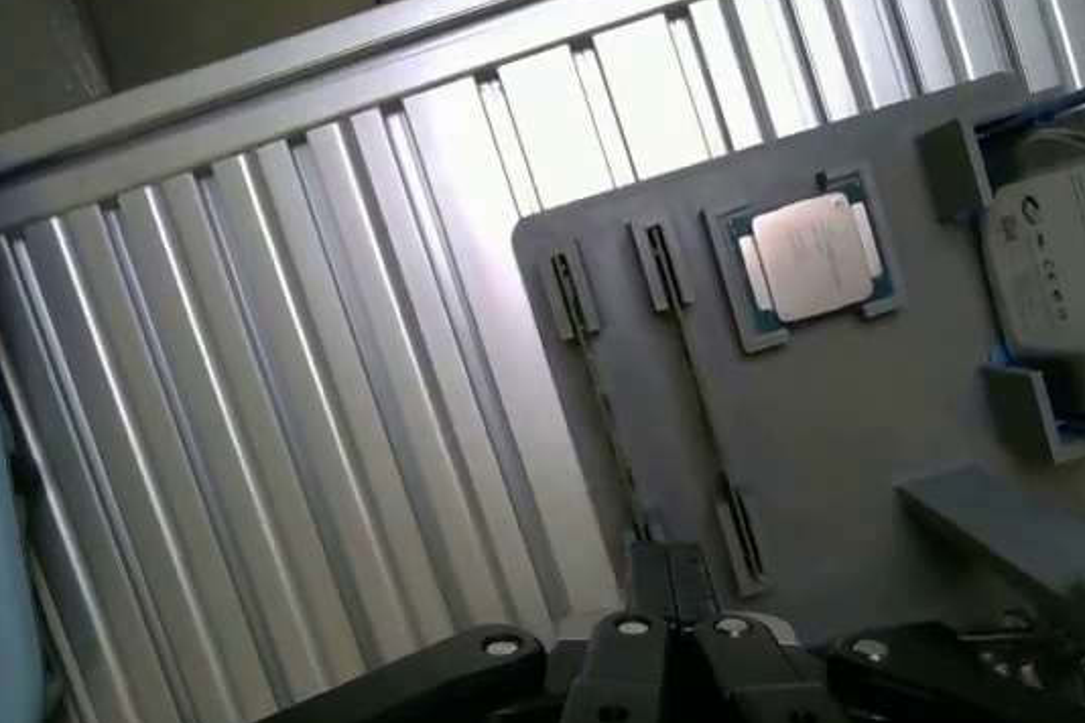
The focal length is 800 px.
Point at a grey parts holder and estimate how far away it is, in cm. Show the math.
Pixel: (846, 409)
Opposite edges: (584, 467), (994, 344)
Size in the image = sqrt((994 - 584)^2 + (467 - 344)^2) = 428 px
Physical size ≈ 16.8 cm
Distance = focal length * physical size / size in the image = 800 * 16.8 / 428 = 31.4 cm
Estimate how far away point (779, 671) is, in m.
0.097
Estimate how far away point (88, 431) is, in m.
0.327
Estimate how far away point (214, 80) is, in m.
0.317
